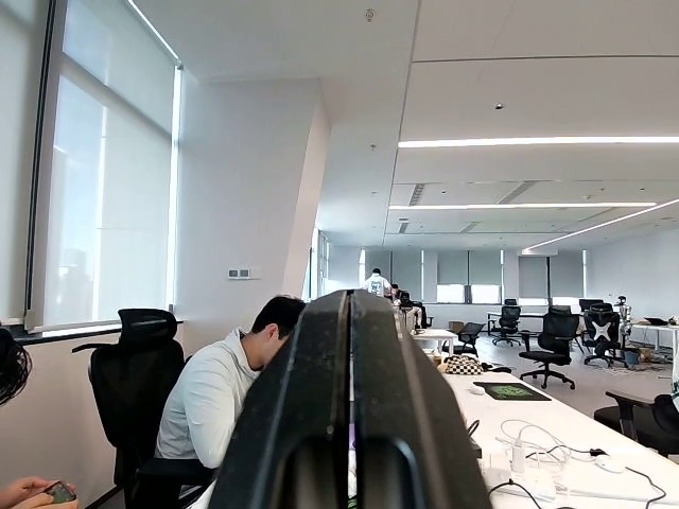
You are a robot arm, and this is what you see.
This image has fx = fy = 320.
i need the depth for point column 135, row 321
around 1.26 m

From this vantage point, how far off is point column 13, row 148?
around 1.52 m

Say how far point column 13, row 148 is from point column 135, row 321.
around 1.14 m

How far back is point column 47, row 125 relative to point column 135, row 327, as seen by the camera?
around 0.41 m

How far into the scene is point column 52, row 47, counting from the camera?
around 1.67 m

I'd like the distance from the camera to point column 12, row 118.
around 1.50 m

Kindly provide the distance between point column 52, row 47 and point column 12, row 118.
around 0.50 m

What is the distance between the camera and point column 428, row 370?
around 0.06 m

